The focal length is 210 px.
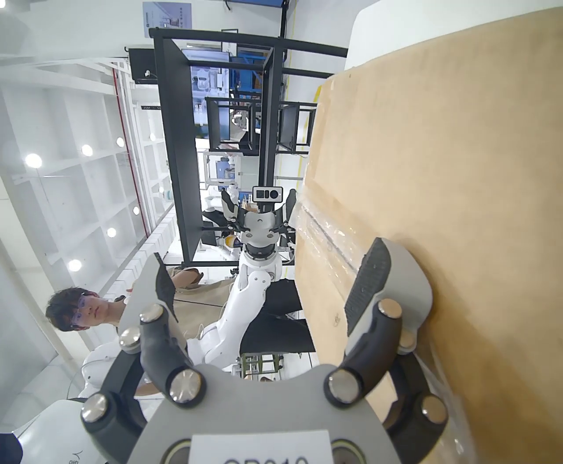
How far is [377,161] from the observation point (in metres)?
0.118

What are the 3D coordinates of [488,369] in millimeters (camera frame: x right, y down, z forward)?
(71, 47, 66)

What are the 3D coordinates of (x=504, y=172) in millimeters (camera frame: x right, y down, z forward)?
(72, -19, 63)

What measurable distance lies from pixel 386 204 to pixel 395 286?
0.162 ft

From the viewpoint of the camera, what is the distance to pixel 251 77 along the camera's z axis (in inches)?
105.26

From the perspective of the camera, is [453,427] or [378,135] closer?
[453,427]

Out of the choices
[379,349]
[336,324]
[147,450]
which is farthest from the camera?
[336,324]

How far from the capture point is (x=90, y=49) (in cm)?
285.0

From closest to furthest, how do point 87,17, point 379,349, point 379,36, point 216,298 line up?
point 379,349, point 379,36, point 216,298, point 87,17

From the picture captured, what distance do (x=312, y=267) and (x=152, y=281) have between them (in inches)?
5.71

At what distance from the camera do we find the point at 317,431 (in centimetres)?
4.7

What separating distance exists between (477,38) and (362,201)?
0.086 metres

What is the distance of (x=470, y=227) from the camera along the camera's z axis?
0.246ft

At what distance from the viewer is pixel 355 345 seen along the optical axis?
7.1 centimetres

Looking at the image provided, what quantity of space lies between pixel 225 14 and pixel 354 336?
13.344 ft

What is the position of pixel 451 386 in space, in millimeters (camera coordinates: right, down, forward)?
(68, 62, 79)

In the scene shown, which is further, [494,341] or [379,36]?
[379,36]

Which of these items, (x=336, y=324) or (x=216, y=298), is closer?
(x=336, y=324)

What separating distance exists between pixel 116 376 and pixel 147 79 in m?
4.266

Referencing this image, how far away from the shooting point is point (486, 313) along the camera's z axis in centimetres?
6.9

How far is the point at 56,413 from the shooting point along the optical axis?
0.345m

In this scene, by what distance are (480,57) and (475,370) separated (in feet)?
0.364

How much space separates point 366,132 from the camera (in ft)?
0.418
